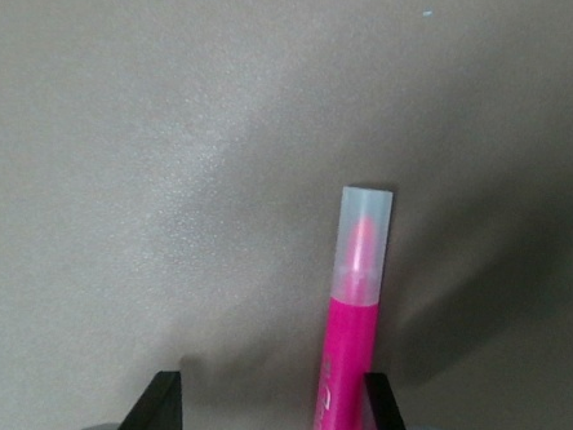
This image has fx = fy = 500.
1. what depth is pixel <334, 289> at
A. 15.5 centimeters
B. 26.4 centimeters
A. 15.5 centimeters
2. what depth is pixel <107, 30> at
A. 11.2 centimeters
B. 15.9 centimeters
B. 15.9 centimeters
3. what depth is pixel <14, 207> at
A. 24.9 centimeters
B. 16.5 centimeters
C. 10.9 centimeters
B. 16.5 centimeters
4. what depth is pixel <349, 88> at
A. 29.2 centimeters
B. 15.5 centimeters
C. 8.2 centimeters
B. 15.5 centimeters
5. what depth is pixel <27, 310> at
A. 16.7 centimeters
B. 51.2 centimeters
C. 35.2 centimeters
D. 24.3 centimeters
A. 16.7 centimeters
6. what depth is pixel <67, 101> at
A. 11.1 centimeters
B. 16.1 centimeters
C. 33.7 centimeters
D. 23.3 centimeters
B. 16.1 centimeters
